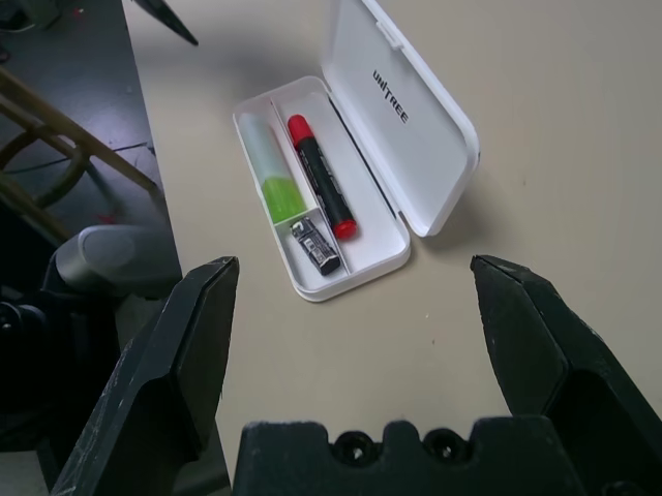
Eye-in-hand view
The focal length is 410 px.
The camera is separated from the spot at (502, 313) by 0.10 meters.
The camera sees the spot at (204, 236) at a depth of 0.32 meters.
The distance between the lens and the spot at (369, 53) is 0.29 meters.
